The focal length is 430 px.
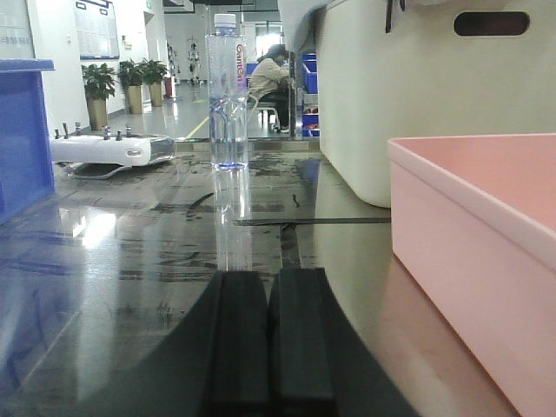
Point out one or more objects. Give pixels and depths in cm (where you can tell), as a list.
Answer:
- white controller (114, 150): 61.0 cm
- clear water bottle (228, 91)

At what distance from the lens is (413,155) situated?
0.311 meters

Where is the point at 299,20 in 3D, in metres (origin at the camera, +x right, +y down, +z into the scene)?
(0.046, -0.250, 0.640)

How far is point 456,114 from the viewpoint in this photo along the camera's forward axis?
438 mm

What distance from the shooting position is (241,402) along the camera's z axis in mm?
71

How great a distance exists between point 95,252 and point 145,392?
13.56 inches

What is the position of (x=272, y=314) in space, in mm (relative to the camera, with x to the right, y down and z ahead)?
(1, 27, 92)

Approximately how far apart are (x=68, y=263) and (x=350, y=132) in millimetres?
330

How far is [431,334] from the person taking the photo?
0.890ft

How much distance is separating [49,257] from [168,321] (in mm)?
154

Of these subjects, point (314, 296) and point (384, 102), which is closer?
point (314, 296)

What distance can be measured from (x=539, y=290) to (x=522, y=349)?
0.036 meters

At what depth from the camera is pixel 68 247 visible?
39.4cm

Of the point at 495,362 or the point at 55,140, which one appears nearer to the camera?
the point at 495,362

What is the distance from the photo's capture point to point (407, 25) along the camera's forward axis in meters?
0.410

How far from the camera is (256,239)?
1.365 feet

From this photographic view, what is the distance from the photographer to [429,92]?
432 mm

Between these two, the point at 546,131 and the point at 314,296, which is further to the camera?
the point at 546,131
